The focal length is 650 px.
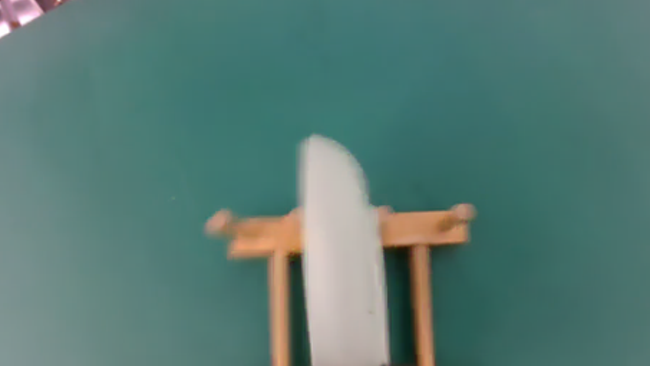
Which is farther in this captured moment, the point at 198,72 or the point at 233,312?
the point at 198,72

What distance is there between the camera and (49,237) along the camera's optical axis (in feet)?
1.574

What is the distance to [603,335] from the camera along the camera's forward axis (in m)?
0.423

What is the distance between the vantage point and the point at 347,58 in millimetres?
476

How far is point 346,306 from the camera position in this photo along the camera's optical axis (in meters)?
0.220

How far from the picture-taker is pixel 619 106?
1.468ft

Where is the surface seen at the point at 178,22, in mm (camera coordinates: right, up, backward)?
(-109, 119, -496)

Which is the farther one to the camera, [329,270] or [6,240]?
[6,240]

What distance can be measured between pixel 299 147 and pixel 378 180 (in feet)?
0.203

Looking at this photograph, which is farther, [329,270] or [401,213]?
[401,213]

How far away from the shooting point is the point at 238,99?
1.577ft

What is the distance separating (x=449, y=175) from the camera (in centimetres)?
45.3

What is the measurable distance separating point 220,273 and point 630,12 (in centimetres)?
34.6

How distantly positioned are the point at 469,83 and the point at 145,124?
238 mm

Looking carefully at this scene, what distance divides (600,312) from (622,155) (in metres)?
0.109

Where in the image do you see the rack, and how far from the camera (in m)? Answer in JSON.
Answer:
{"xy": [428, 228], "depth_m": 0.430}

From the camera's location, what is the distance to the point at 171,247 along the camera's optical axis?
468 millimetres

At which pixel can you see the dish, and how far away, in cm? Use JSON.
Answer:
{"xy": [342, 271], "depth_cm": 22.9}

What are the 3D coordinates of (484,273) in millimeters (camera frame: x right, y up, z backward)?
(110, -62, -439)
